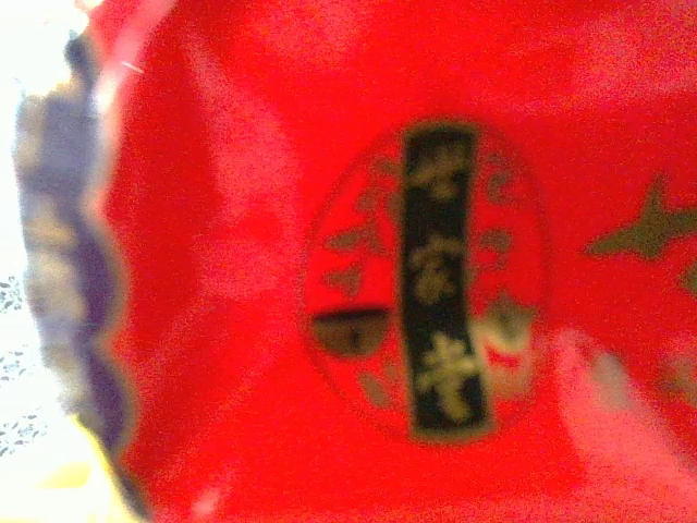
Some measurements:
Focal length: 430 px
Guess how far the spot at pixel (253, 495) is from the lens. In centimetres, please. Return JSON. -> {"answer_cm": 4.6}
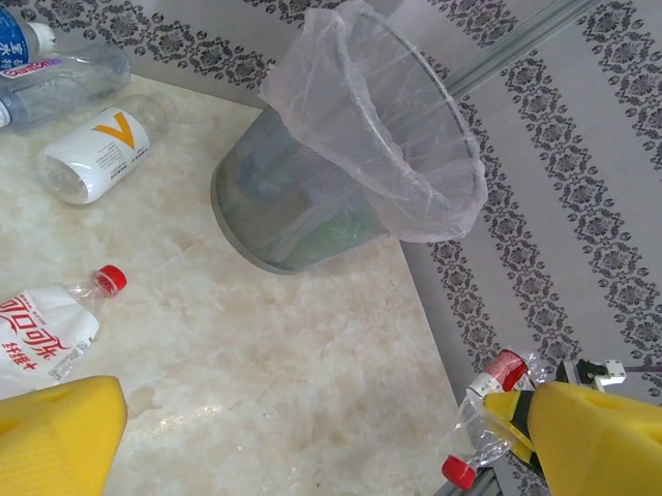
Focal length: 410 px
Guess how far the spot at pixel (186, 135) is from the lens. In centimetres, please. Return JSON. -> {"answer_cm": 57.9}
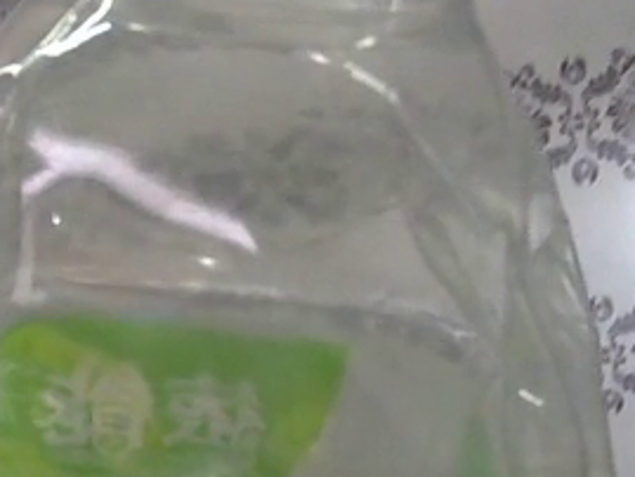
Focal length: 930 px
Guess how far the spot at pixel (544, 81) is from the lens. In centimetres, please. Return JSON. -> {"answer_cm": 54.1}
